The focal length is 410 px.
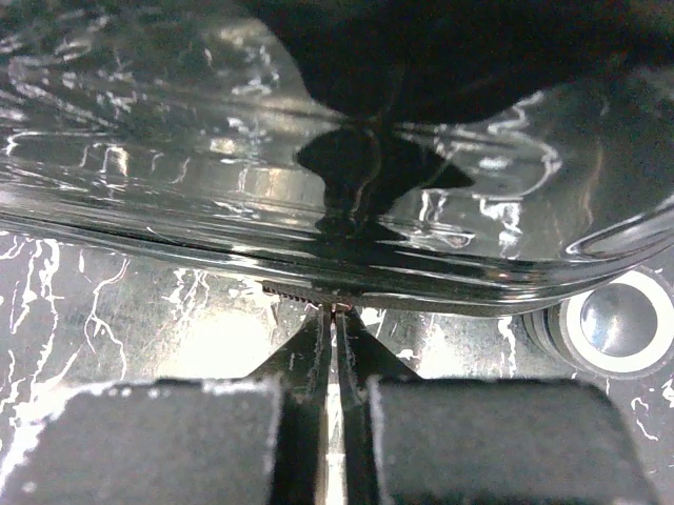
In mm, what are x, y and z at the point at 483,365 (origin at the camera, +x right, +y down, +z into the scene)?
(80, 61, 230)

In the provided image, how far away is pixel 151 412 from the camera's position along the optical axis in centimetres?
3.3

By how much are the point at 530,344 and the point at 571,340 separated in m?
0.039

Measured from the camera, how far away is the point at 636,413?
221mm

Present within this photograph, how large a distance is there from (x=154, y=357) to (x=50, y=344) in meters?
0.070

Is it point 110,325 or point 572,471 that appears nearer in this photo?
point 572,471

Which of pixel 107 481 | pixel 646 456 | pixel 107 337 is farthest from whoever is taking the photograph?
pixel 107 337

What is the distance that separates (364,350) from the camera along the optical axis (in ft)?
0.312

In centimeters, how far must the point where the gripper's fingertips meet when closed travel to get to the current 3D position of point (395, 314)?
9.7

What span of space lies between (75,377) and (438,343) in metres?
0.221

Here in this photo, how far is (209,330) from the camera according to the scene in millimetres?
248

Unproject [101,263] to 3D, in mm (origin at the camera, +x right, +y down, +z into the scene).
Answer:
(-152, 4, 260)

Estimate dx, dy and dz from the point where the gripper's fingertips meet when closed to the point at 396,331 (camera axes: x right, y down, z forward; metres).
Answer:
(0.034, 0.024, 0.089)

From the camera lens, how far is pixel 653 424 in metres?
0.219

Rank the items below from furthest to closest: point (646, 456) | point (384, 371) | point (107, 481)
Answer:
point (646, 456) > point (384, 371) > point (107, 481)

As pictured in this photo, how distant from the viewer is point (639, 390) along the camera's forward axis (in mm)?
222

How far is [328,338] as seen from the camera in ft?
0.343

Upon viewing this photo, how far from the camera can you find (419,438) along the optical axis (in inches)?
1.24

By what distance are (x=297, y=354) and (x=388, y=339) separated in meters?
0.151

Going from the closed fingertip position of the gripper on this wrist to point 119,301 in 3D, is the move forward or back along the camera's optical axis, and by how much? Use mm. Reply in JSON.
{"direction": "forward", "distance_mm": 106}

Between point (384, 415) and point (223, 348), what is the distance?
0.749 ft

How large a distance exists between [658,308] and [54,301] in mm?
338

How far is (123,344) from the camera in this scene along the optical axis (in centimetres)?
25.1

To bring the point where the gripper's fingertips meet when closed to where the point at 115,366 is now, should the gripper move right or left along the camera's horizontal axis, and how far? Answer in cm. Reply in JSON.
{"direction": "left", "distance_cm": 13.6}

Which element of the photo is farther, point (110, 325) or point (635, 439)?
point (110, 325)

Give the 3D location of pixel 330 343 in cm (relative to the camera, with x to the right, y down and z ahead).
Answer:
(-0.3, 2.2, 10.4)

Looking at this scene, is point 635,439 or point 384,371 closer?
point 384,371
